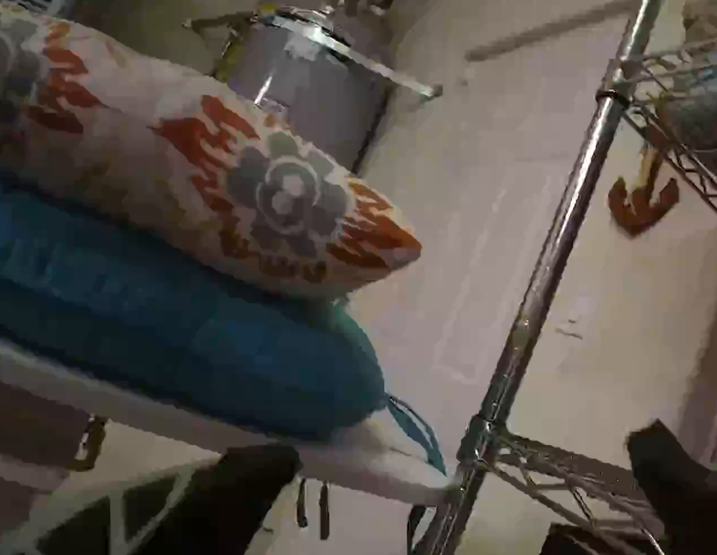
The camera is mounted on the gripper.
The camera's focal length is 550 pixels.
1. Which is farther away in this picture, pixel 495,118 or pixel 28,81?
pixel 495,118
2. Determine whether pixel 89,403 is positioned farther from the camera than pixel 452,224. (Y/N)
N
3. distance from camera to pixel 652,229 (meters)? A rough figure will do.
0.97 metres
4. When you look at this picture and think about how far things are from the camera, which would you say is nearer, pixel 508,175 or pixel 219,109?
pixel 219,109
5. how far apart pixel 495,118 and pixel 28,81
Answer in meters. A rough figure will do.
1.56 metres
